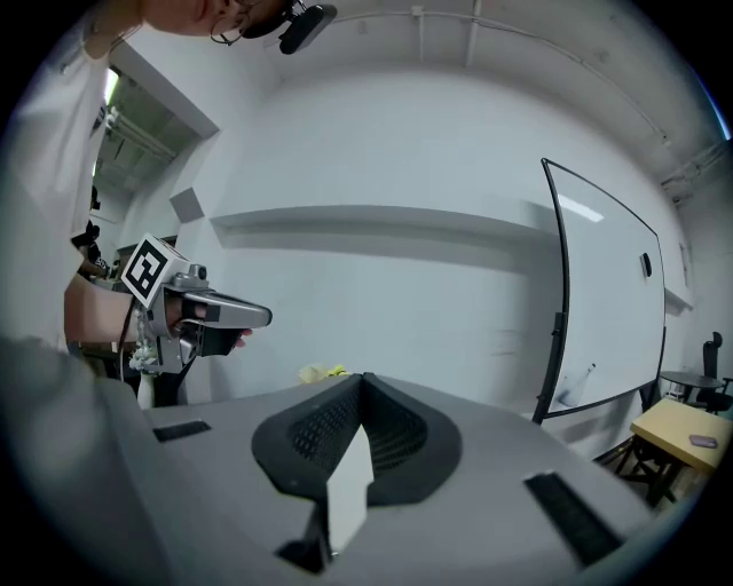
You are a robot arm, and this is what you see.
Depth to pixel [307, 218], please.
30.7 inches
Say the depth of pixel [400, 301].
29.0 inches
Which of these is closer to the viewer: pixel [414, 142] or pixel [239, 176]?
Pixel [414, 142]
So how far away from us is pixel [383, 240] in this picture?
30.4 inches
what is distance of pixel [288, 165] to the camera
28.7 inches
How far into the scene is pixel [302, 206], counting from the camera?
26.9 inches
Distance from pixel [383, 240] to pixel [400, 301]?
11.2 inches
